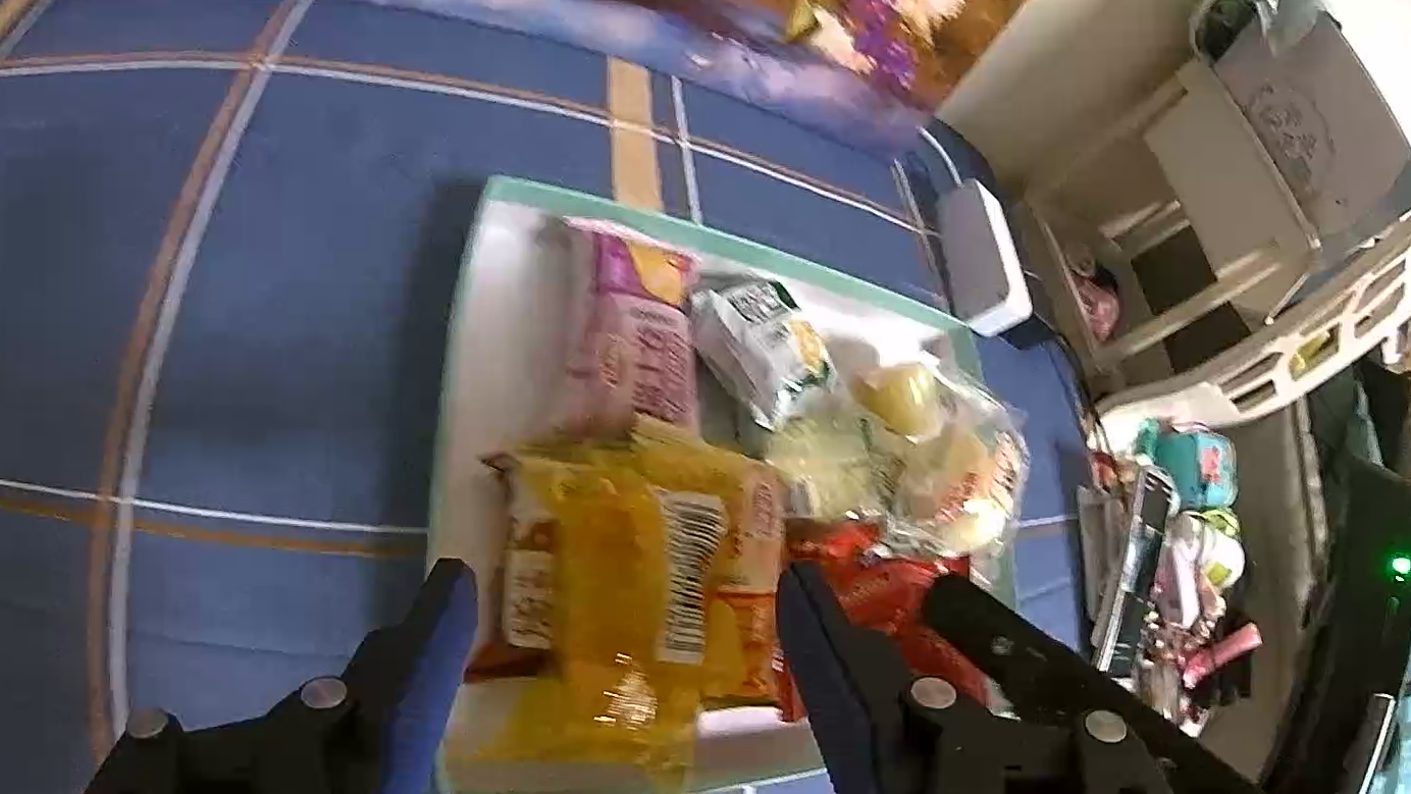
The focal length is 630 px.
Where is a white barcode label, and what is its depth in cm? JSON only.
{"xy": [695, 519], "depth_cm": 17.0}
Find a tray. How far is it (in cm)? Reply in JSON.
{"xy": [503, 367], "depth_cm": 24.0}
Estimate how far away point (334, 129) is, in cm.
25.1
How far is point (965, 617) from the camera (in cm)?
14.9
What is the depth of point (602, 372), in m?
0.220
